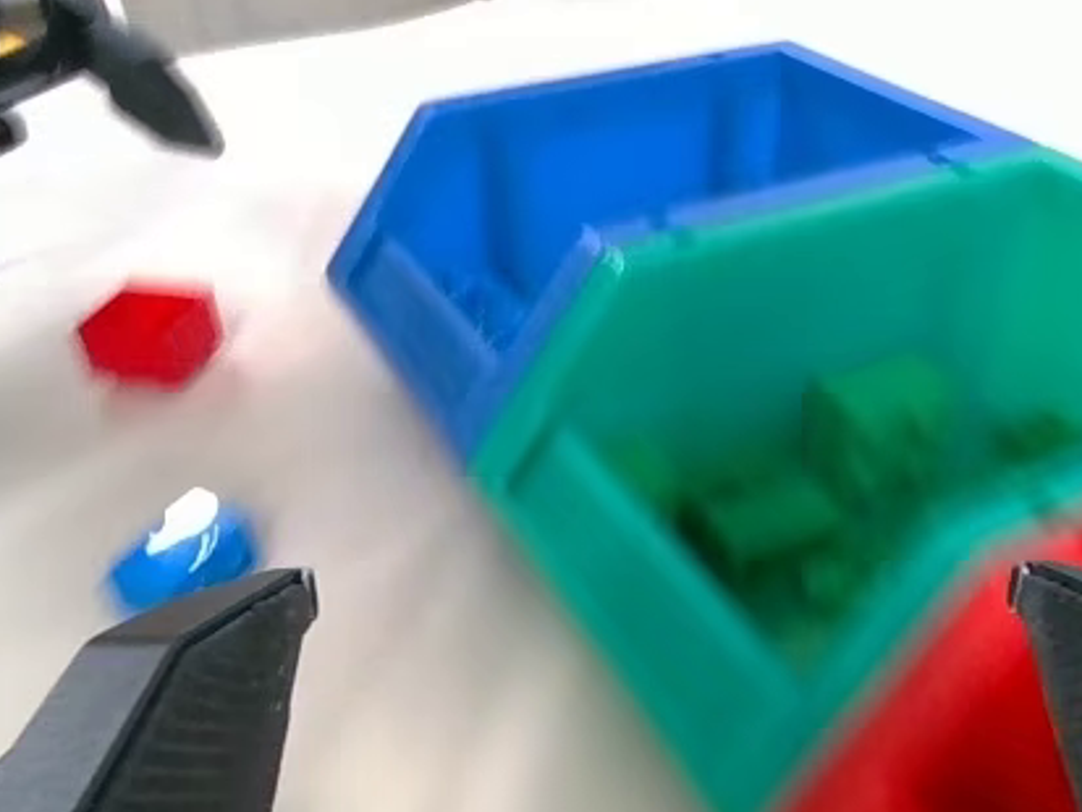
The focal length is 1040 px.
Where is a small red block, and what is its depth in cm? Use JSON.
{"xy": [150, 331], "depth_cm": 32.6}
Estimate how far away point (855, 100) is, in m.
0.327
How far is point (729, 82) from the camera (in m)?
0.349
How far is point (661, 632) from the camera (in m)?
0.207
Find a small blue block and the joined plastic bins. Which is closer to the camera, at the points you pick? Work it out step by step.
Small blue block: at (187, 548), depth ≈ 25.3 cm
Joined plastic bins: at (661, 653), depth ≈ 20.6 cm
Compare the depths: 20.6 < 25.3
Answer: joined plastic bins
